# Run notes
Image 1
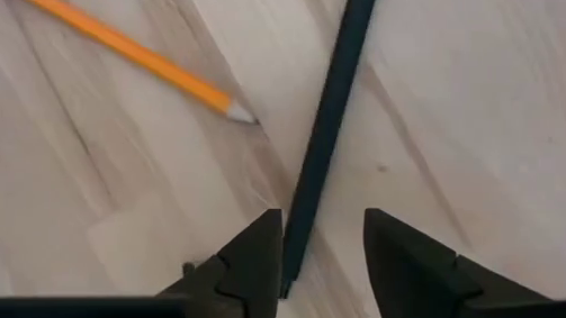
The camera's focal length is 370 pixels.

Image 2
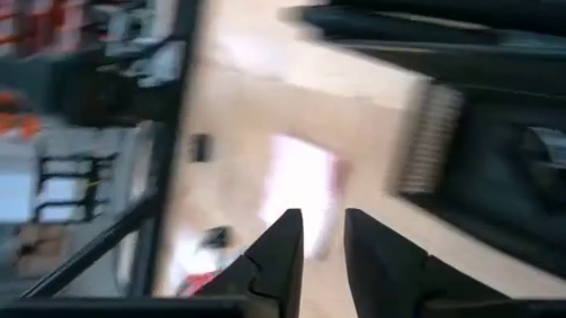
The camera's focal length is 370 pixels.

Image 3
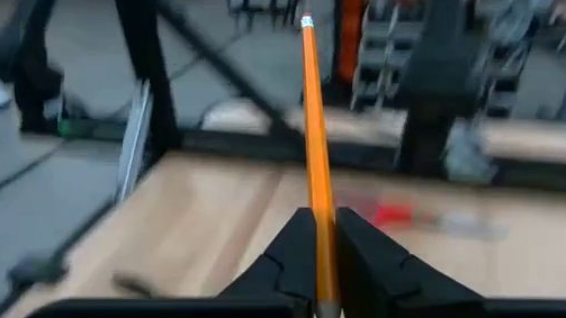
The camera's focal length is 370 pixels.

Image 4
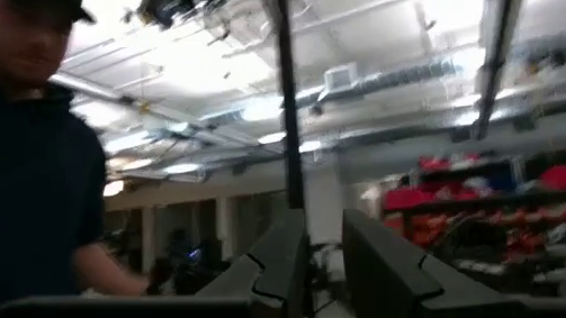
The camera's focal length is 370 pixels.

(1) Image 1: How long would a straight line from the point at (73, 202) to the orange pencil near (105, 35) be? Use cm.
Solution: 7.3 cm
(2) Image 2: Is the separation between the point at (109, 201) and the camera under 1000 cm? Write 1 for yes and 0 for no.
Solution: 1
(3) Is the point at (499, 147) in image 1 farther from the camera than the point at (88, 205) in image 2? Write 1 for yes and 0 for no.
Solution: 0
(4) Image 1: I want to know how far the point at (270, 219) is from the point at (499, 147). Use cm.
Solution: 9.0 cm
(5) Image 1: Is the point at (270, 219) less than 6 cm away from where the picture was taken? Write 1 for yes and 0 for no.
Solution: 0
